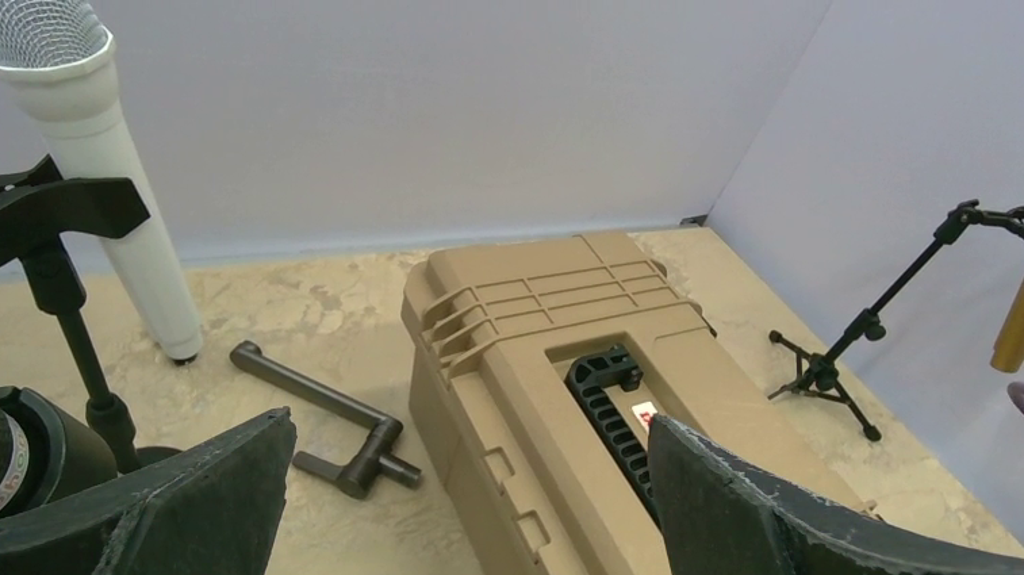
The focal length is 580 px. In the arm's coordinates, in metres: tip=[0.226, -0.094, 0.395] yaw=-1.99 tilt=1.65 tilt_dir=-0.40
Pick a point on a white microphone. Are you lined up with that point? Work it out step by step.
White microphone: at (41, 41)
Spot straight below the gripper: below the picture
Offset right in the picture ≈ -0.177 m
Offset up in the picture ≈ 0.148 m
Picture right, in the arm's axes = (cos(yaw), sin(yaw)) = (cos(-1.99), sin(-1.99)) = (-0.407, -0.913)
Picture up, in the arm's axes = (-sin(yaw), cos(yaw)) = (0.913, -0.407)
Move = offset right × picture right + offset up × picture up = -0.177 × (-0.407, -0.913) + 0.148 × (0.913, -0.407) = (0.207, 0.101) m
Target = tip + move = (0.226, -0.094) + (0.207, 0.101) = (0.433, 0.007) m
Length of the move = √(0.207² + 0.101²) = 0.230 m
Lined up (within 0.02 m)? 0.230 ≥ 0.02, so no
